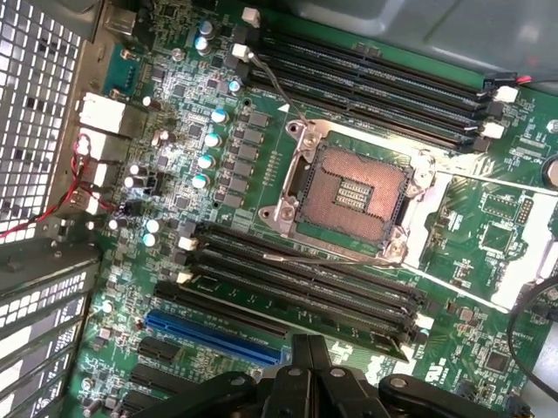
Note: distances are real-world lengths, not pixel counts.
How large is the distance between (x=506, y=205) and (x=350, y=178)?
0.097m

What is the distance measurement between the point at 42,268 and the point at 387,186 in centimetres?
20.2

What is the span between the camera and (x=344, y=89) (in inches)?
8.04

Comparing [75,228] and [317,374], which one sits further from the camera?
[75,228]

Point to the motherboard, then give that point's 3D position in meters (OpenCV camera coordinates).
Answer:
[488, 235], at (0.130, 0.014, 0.210)

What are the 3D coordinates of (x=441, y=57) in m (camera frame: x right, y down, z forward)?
(0.095, -0.091, 0.197)

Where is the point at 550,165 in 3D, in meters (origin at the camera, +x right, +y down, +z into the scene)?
(0.162, -0.029, 0.201)

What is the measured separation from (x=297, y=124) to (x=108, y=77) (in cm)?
11.8

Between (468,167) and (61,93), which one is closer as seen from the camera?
(61,93)

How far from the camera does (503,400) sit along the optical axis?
0.219 metres

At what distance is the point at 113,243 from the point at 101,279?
2.7cm

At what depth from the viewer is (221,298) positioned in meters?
0.193

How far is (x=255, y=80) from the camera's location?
0.676 ft

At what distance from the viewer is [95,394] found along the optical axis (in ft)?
0.778

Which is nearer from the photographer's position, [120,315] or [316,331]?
[316,331]

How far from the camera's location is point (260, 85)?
20.7cm

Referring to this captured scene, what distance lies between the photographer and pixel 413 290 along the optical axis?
20.9 centimetres

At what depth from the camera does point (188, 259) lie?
0.678 feet
